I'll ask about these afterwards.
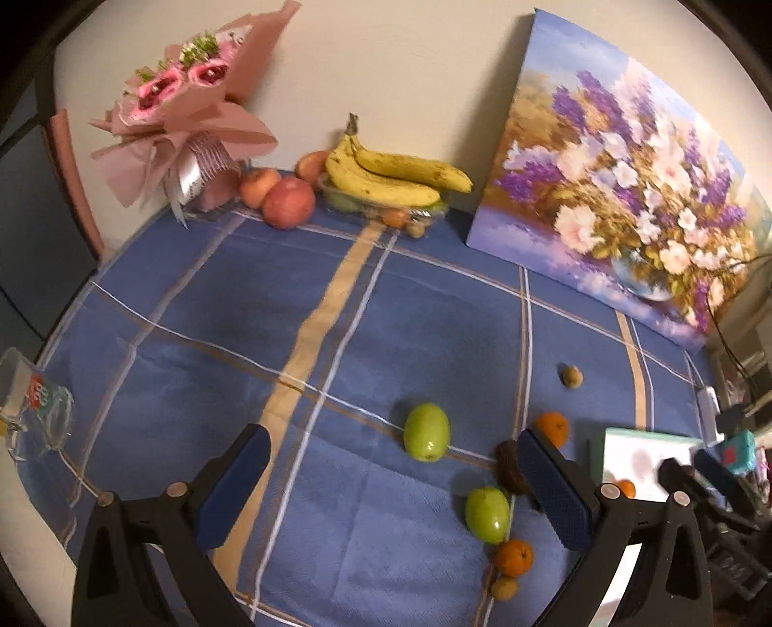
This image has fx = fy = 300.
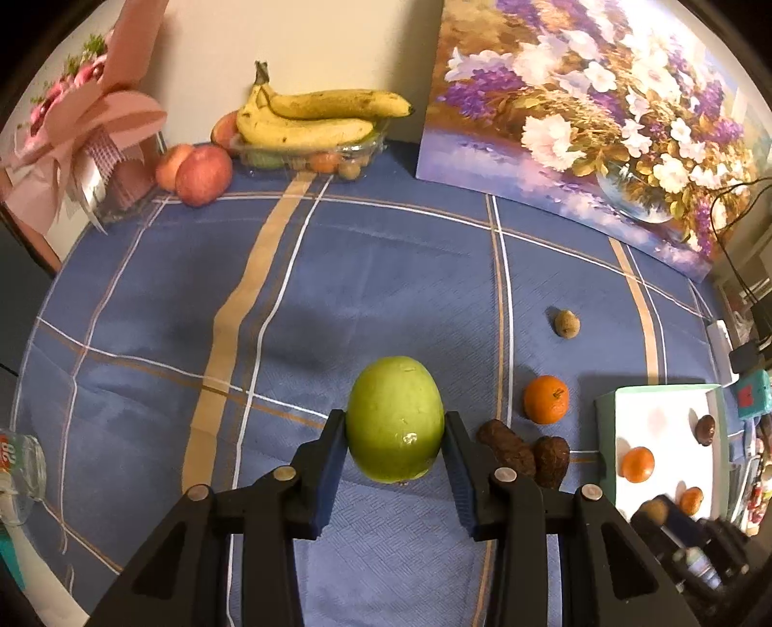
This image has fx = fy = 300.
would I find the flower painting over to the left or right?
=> right
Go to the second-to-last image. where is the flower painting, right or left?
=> right
